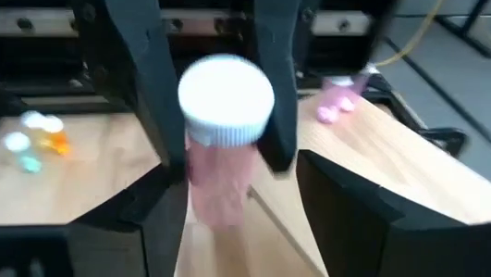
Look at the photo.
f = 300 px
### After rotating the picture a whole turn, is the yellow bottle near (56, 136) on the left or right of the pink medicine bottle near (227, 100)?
left

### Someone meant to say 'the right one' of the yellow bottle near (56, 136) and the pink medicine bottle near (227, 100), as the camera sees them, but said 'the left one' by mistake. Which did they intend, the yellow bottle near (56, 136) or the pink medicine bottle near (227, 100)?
the pink medicine bottle

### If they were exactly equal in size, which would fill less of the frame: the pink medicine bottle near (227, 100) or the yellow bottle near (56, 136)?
the yellow bottle

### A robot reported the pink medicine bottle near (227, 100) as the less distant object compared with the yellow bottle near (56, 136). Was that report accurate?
yes

